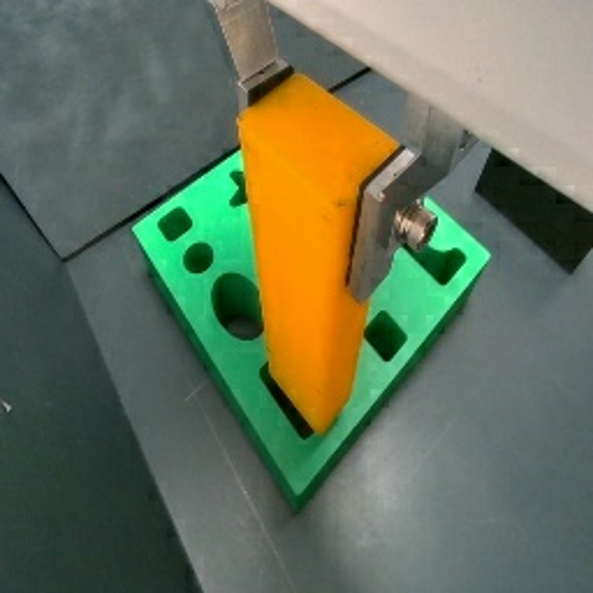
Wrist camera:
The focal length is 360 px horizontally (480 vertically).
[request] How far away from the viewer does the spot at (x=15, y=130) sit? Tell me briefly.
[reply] Close to 34.3cm.
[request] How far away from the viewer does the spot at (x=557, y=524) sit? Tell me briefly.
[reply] Close to 27.2cm.
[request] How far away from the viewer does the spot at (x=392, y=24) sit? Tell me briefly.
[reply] Close to 7.1cm.
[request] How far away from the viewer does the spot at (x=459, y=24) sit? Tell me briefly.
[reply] Close to 6.2cm.
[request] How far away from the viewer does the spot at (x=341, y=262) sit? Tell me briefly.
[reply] Close to 12.4cm.
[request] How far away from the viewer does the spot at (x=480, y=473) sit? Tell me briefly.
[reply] Close to 28.8cm.
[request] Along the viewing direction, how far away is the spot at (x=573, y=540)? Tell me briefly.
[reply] Maybe 26.8cm.
